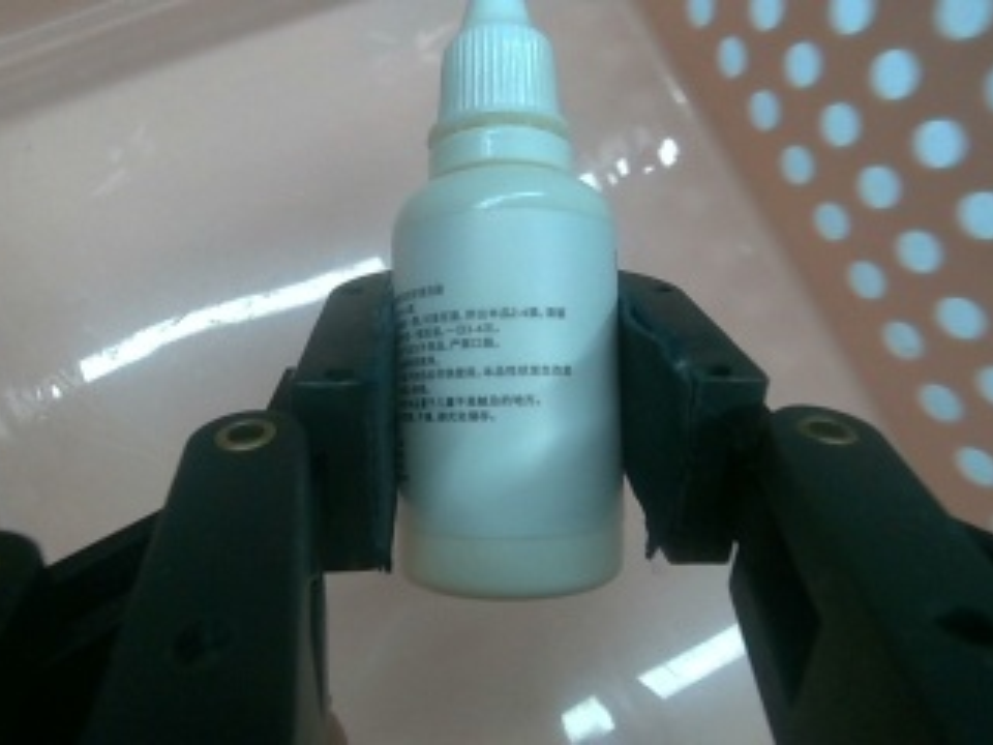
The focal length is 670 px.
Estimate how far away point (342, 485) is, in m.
0.082
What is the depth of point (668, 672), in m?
0.146
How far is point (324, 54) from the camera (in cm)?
17.2
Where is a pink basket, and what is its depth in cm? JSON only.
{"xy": [957, 200], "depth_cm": 12.0}
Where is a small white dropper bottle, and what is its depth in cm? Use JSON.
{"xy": [507, 389], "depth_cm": 9.3}
